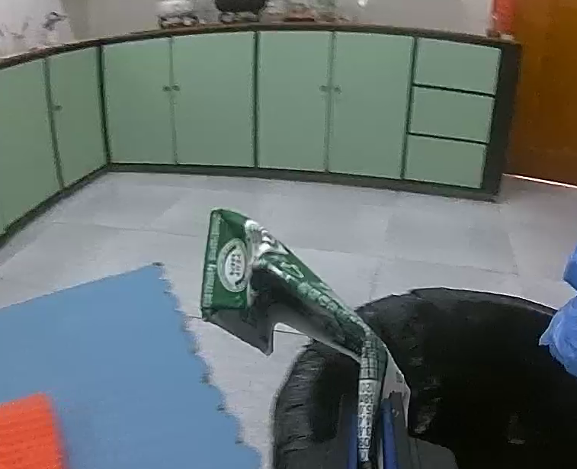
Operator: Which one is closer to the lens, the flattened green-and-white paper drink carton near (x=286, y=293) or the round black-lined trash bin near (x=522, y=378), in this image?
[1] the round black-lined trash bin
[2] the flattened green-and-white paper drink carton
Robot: [2]
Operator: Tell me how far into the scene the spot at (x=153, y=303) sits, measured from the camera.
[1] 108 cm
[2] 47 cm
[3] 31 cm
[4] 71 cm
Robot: [2]
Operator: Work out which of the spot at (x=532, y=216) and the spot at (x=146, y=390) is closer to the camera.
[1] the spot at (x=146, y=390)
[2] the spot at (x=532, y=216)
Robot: [1]
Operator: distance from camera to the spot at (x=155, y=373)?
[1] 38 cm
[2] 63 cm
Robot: [1]
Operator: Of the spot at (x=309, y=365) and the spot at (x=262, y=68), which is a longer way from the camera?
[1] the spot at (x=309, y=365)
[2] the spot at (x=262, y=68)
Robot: [2]
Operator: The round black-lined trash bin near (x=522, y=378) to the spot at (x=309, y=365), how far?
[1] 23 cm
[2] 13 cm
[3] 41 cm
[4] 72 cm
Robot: [1]
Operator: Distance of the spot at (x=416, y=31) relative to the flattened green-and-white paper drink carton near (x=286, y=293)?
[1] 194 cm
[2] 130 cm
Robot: [1]
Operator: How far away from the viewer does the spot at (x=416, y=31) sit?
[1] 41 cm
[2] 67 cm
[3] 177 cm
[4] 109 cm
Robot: [3]
